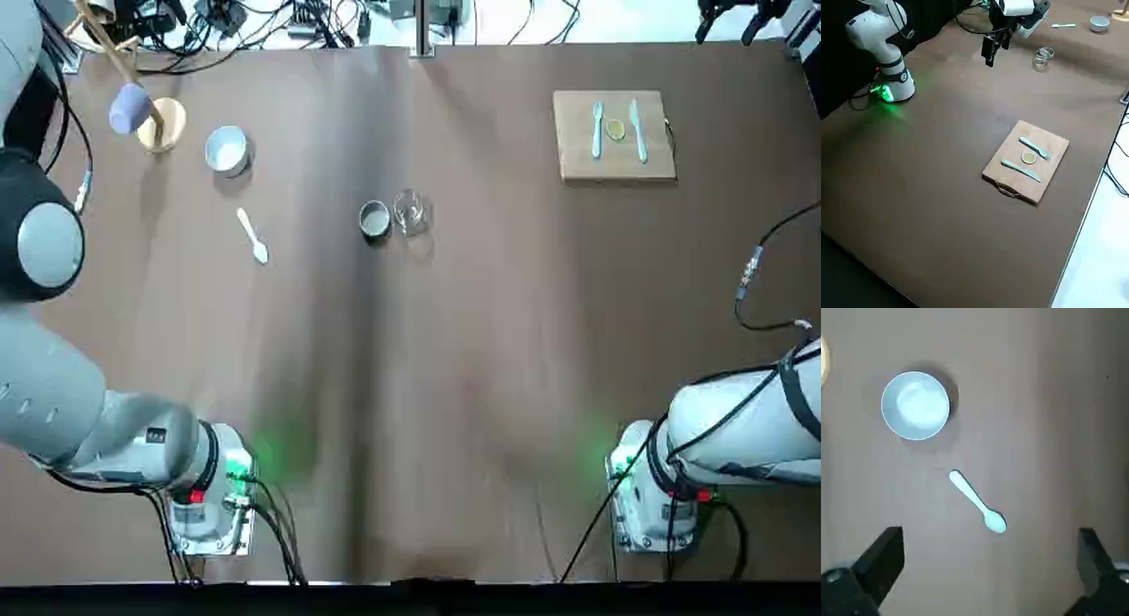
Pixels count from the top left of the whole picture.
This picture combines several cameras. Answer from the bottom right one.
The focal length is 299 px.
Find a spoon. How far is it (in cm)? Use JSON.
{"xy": [978, 503], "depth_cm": 58.8}
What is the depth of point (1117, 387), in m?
0.56
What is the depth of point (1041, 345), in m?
0.56
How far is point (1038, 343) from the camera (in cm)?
55.4
